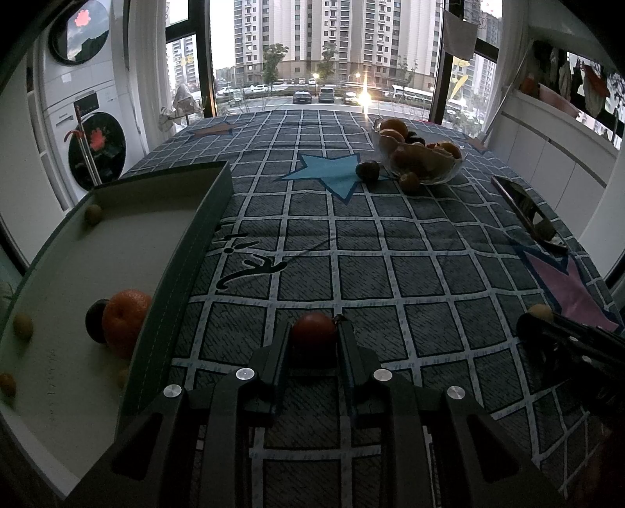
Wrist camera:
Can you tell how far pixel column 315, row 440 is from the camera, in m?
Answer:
Approx. 0.090 meters
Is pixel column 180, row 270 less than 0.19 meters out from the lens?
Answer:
Yes
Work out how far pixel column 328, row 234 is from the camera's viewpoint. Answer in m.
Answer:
Approx. 0.185 meters
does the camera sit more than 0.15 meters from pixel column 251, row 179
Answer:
Yes
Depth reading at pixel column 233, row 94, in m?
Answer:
Approx. 1.436 meters
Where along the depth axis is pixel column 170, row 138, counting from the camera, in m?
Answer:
Approx. 0.419 meters
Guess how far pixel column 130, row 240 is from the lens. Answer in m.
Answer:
Approx. 0.177 meters
